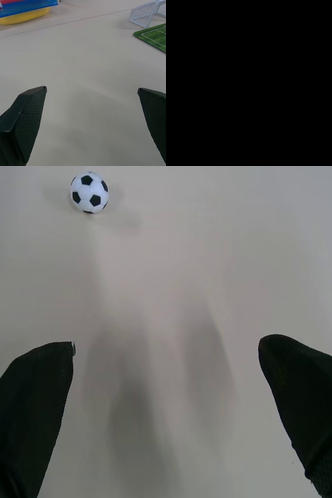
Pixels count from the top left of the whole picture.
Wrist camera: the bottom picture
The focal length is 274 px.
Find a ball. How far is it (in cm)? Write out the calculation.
Location: (88, 193)
Edges: (69, 193), (108, 193)
Apparent size = 108 - 69 = 39 px
True size ≈ 2.2 cm
Distance from the camera = focal length × true size / apparent size = 274 × 2.2 / 39 = 15.5 cm
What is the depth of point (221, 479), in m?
0.109
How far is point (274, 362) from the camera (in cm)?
8.8
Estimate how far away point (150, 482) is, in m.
0.106
